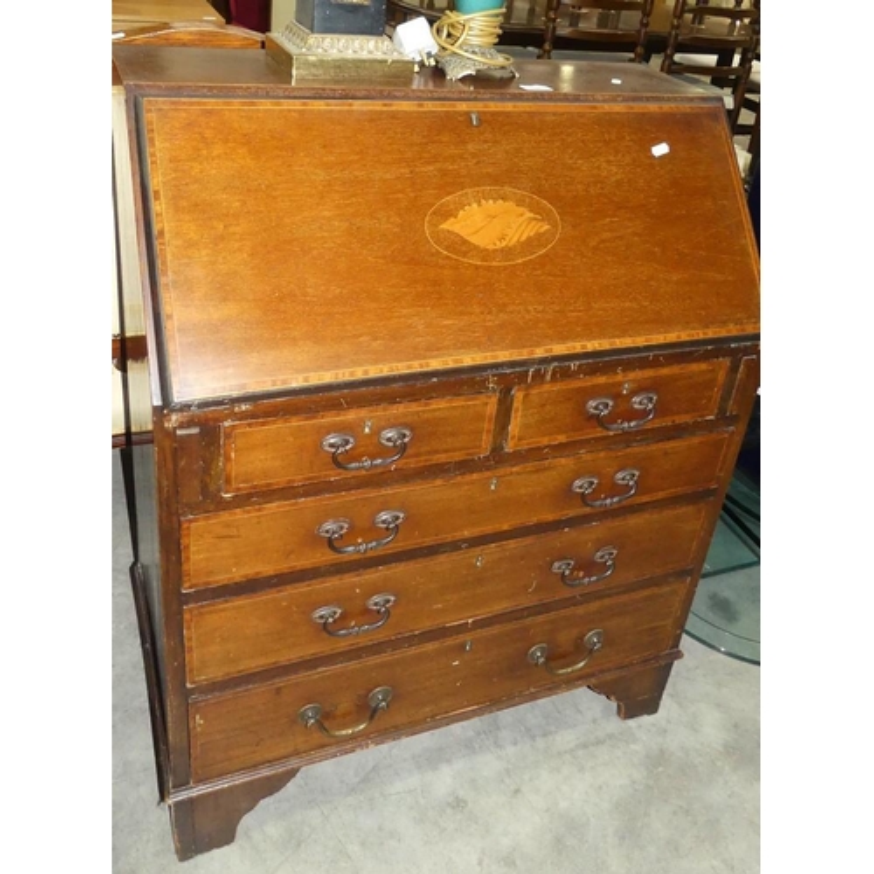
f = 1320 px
camera to the oval shell inlay distance pls
Measure in m.
Answer:
1.81 m
Camera distance of the sloping desk flap? Measure in m.
Answer:
1.77 m
What is the distance between the camera and the mahogany bureau at (422, 402)? Measure in m.
Answer:
1.74 m
The drawer at (439, 511) closer than 0.8 m to the lens?
Answer:
no
is the surface at (268, 364) behind the surface at (397, 596) depth-wise
Answer:
no
Tell me the distance from the viewpoint to the surface at (240, 313). Measure in m.
Answer:
1.65 m
the camera and the surface at (357, 729) less than 1 m apart?
Answer:
no
